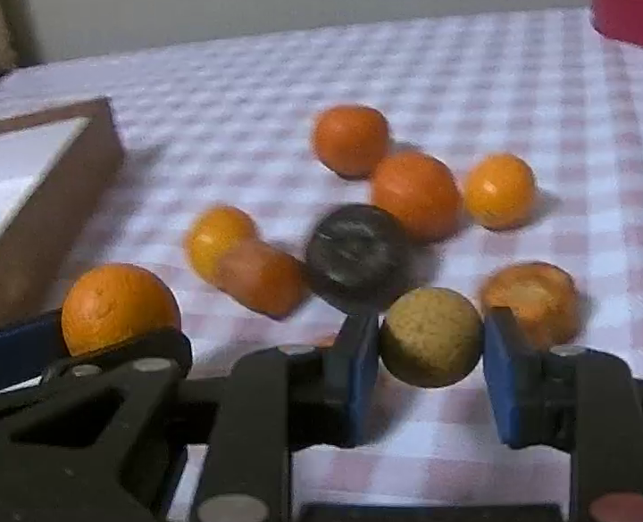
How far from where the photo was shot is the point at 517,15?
1.722ft

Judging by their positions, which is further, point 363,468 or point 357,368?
point 363,468

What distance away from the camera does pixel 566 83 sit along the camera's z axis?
15.37 inches

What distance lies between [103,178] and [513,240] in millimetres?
250

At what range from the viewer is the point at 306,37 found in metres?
0.585

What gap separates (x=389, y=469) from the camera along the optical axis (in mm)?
190

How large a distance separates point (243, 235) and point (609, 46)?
12.48 inches

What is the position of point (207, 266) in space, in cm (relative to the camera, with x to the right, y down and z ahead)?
(-4.7, 0.3, 27.2)

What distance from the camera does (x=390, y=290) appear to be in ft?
0.807

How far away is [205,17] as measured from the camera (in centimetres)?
68.3

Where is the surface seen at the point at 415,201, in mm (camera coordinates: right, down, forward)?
(38, -24, 268)

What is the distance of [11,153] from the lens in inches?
16.73

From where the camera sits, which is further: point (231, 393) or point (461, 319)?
point (461, 319)

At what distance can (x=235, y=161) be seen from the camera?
395 mm

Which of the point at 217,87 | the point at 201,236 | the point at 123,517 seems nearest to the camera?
the point at 123,517

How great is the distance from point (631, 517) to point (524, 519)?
0.010m

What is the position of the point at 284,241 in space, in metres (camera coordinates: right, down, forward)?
(-0.017, -0.009, 0.309)

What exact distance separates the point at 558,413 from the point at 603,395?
0.011 m

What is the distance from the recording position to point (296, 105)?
451 millimetres

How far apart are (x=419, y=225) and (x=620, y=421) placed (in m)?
0.199

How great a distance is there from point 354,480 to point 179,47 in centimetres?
56.2

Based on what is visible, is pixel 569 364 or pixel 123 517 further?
pixel 569 364

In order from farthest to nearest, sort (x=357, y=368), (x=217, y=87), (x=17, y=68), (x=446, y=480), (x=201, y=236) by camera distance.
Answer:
(x=17, y=68), (x=217, y=87), (x=201, y=236), (x=446, y=480), (x=357, y=368)
